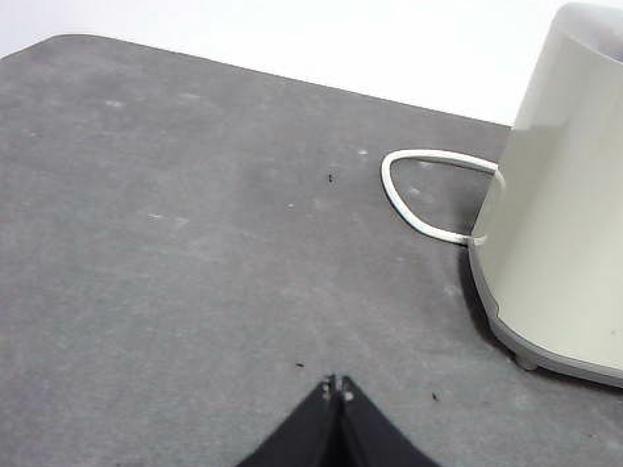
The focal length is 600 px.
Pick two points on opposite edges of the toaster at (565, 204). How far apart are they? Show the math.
True span ~ 20.5 cm
Edges: (565, 7), (565, 372)
Apparent span = 372 - 7 = 365 px
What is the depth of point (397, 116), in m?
0.697
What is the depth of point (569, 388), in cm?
34.0
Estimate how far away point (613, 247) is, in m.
0.290
